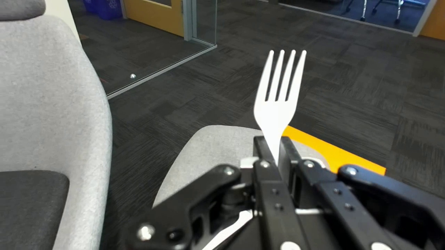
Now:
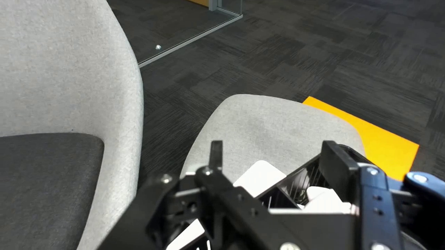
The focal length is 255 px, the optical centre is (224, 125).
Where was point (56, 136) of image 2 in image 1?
[16, 175]
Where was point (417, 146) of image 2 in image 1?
[384, 169]
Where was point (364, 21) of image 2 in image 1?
[330, 51]
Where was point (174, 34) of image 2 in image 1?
[149, 63]
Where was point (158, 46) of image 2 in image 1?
[132, 75]
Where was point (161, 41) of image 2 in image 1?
[136, 70]
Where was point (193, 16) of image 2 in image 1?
[169, 46]
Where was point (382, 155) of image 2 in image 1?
hidden
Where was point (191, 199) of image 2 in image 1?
on the gripper
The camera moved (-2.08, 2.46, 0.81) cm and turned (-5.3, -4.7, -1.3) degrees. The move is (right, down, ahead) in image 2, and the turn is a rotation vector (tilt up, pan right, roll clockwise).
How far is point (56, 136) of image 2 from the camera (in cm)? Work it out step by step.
In image 1: (16, 175)
Lens distortion: small
Corrected for the turn = (16, 175) rotated by (5.3, 4.7, 1.3) degrees = (50, 144)
Parallax in y = 144 - 136 = 8 px, too small to triangulate
Depth by eye ≈ 73.5 cm
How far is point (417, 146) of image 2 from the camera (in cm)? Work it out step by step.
In image 1: (384, 169)
Lens distortion: small
Corrected for the turn = (384, 169) rotated by (5.3, 4.7, 1.3) degrees = (412, 151)
Parallax in x = 412 - 417 = -5 px, too small to triangulate
Depth by eye ≈ 131.4 cm
